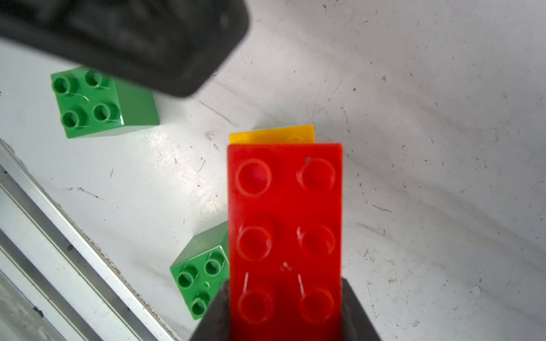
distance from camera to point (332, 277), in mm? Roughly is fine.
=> The depth of point (332, 277) is 73 millimeters.
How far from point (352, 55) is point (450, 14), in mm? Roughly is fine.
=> The distance of point (450, 14) from point (352, 55) is about 68 millimeters.
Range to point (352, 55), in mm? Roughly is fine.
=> From the viewpoint of this photo, point (352, 55) is 160 millimeters away.
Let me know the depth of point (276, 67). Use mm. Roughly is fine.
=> From the viewpoint of this photo, point (276, 67) is 163 millimeters away.
